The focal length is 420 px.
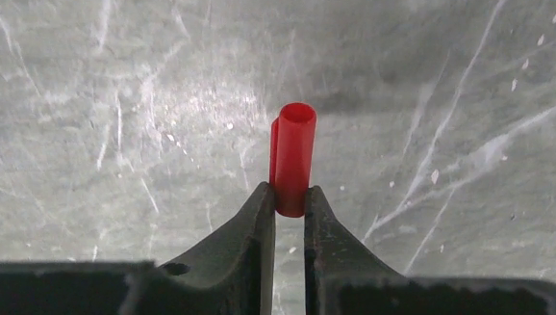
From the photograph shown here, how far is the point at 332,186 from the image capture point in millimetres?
194

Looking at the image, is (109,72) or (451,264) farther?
(451,264)

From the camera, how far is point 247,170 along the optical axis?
0.19m

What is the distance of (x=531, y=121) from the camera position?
0.17 meters

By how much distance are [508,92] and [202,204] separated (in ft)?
0.48

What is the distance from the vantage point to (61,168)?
0.648 feet

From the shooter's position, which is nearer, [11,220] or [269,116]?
[269,116]

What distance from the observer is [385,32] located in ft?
0.51

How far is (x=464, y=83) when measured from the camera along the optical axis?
0.536ft

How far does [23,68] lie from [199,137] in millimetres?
74

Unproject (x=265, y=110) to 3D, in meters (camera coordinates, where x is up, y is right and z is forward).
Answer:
(0.020, -0.005, 0.176)

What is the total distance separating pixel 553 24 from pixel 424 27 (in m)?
0.05

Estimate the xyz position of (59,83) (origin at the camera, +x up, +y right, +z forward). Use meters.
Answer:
(0.030, -0.089, 0.175)

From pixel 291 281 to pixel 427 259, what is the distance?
0.17 meters

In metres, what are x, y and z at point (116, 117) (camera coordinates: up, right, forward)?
(0.017, -0.068, 0.182)

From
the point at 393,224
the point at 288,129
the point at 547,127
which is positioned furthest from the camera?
the point at 393,224

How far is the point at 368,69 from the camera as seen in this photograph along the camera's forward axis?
0.16 meters

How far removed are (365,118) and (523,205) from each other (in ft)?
0.31

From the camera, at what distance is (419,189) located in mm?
192

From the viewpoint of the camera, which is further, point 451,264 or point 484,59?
point 451,264

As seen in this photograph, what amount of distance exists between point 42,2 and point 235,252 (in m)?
0.13

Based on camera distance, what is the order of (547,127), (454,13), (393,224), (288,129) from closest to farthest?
(288,129)
(454,13)
(547,127)
(393,224)

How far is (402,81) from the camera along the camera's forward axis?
165 millimetres
